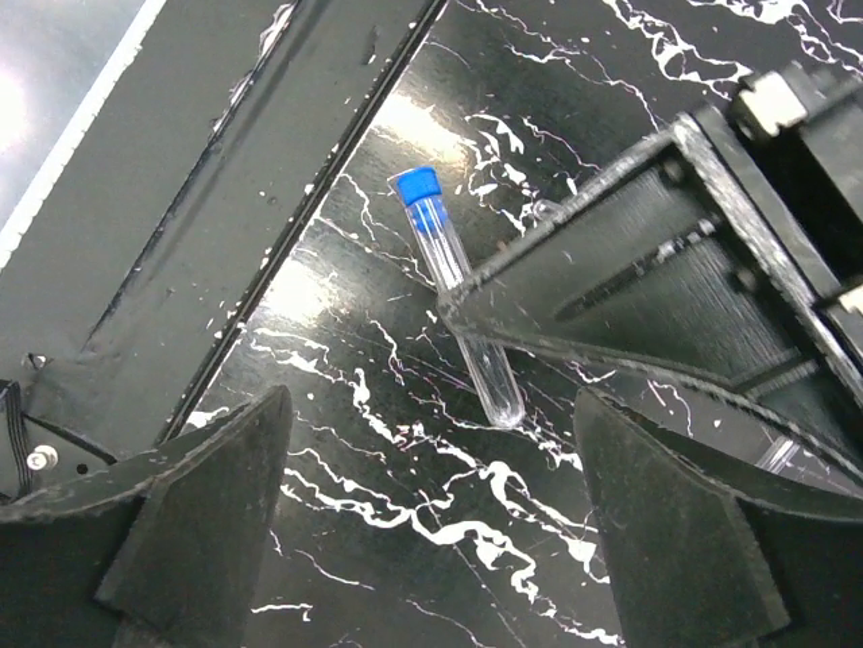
Measured along the approach axis, the fingertips are short of the blue-capped tube by 0.056 m.
Centering the tool tip on the blue-capped tube calls for a sideways translation of 0.004 m to the left.
